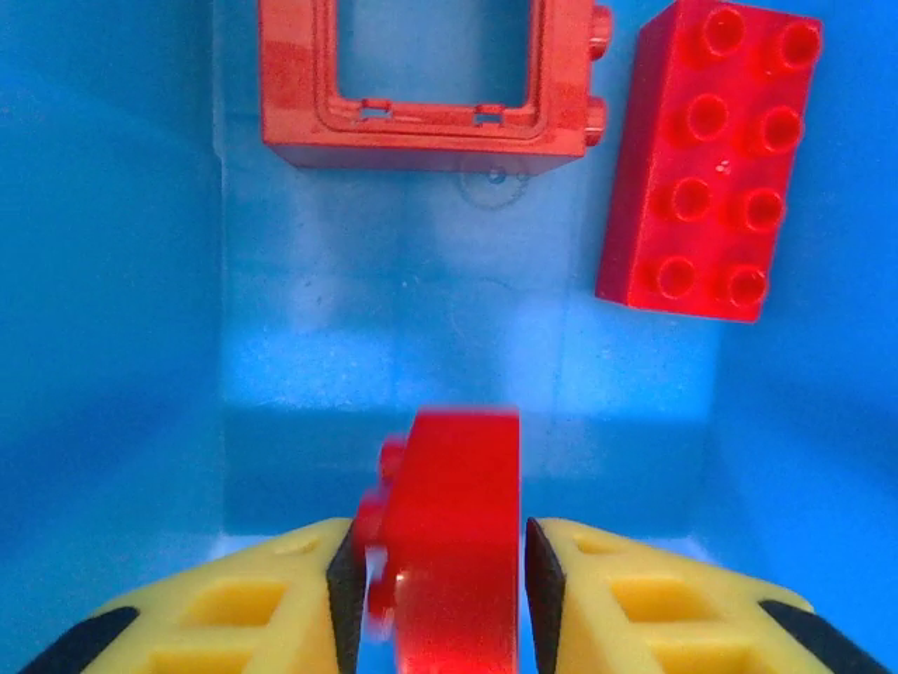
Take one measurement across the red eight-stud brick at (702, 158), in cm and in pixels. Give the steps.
Physical span ≈ 3.6 cm
Opposite edges: (622, 144), (792, 174)
Span in the image = sqrt((792 - 622)^2 + (174 - 144)^2) = 173 px
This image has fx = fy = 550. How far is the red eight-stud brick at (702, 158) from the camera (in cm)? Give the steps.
Depth = focal length * physical span / span in the image = 550 * 3.6 / 173 = 11.4 cm
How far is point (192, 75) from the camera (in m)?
0.109
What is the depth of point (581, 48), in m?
0.096
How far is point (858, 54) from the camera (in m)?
0.106
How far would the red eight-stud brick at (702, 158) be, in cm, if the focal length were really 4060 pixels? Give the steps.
Depth = focal length * physical span / span in the image = 4060 * 3.6 / 173 = 84.5 cm
